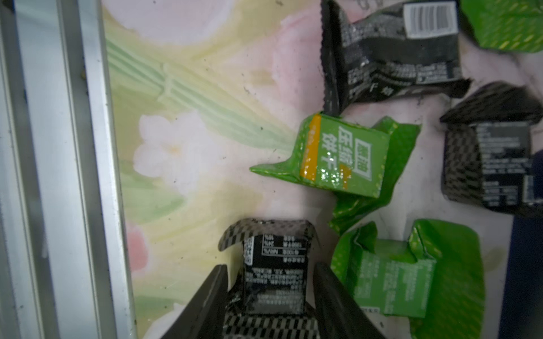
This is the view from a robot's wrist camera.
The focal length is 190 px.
**Question:** What is the separation between the fingertips and the black packet at x=275, y=281, in centimeters?
**Answer:** approx. 0.4 cm

